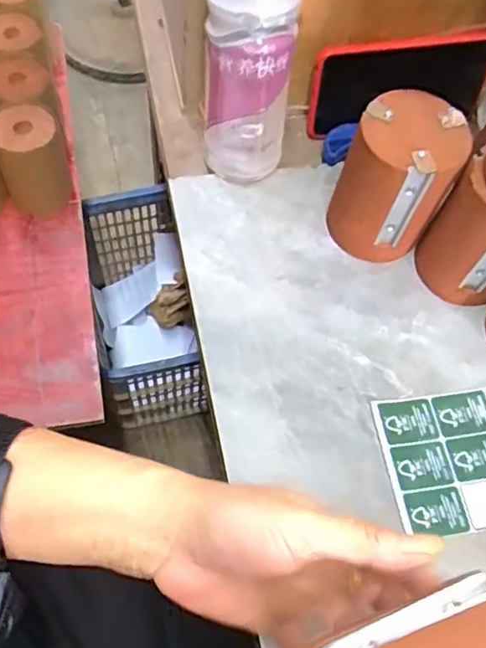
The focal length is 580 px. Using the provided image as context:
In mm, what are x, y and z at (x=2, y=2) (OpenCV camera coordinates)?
(-331, -436, 850)

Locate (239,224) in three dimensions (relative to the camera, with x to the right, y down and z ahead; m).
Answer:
(-0.004, -0.081, 0.505)

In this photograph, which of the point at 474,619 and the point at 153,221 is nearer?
the point at 474,619

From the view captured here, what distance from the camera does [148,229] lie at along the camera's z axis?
114.5 centimetres

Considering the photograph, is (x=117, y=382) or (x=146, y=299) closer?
(x=117, y=382)

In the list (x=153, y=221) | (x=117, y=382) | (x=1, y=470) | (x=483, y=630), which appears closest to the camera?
(x=483, y=630)

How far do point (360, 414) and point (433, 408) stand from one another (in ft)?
0.187

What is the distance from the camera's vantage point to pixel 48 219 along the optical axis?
0.809m

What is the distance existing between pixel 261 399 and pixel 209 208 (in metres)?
0.179

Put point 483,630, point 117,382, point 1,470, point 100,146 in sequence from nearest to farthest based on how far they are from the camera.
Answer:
point 483,630 → point 1,470 → point 117,382 → point 100,146

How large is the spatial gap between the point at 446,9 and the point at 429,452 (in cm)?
36.5

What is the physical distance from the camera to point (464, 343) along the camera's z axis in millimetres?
468

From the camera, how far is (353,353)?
0.452 meters

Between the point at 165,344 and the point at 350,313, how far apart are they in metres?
0.743

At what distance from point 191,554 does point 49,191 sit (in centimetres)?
63.4

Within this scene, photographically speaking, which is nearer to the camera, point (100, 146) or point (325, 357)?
point (325, 357)

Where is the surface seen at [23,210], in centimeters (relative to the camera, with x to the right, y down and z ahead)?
(-29.8, -15.1, 80.6)

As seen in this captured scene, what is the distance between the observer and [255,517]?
0.271 m

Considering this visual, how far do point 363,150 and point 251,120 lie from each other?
9.9 cm

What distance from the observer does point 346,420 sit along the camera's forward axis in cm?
42.5

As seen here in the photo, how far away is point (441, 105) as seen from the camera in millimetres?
443

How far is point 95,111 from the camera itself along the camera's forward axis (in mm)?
1532

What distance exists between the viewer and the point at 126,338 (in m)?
1.182
